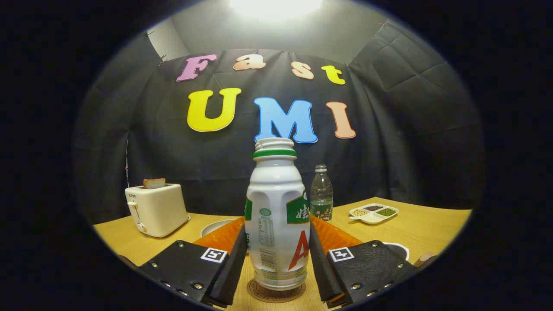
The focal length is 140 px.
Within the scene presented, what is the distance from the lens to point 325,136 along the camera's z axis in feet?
2.453

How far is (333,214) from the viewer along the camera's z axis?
0.486 metres

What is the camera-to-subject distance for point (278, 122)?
69.9 cm

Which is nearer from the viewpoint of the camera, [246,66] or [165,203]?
[165,203]

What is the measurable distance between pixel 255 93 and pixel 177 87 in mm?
527

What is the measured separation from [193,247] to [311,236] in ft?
0.294

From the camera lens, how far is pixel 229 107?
654 millimetres

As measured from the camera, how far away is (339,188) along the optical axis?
0.739 meters

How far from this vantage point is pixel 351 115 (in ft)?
2.656

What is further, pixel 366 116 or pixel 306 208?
pixel 366 116

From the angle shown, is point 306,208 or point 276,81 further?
point 276,81

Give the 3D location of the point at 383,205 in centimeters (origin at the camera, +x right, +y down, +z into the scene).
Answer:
(39.6, 19.8, 42.2)

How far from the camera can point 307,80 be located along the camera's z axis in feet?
2.520

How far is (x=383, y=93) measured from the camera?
73.4cm

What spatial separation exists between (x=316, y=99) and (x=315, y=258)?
871 millimetres

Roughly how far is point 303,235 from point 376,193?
0.937 m

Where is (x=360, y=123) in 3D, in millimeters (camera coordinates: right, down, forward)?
(532, -292, 821)
